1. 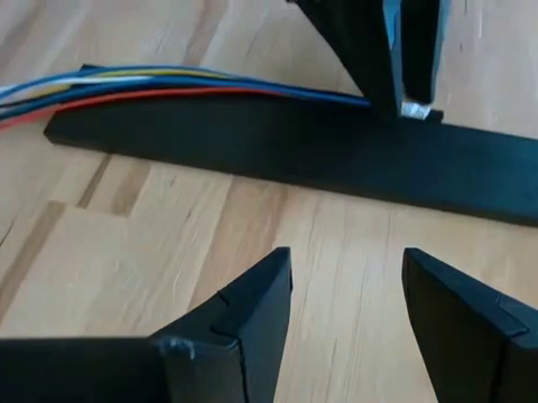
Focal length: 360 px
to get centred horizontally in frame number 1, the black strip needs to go left.
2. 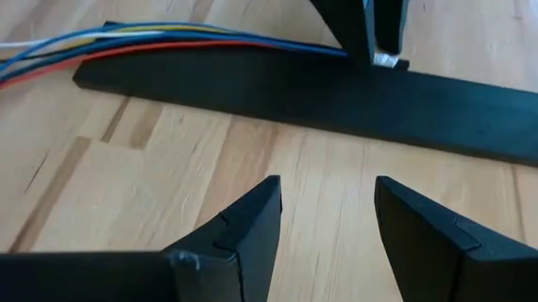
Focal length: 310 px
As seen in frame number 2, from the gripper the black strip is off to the right.
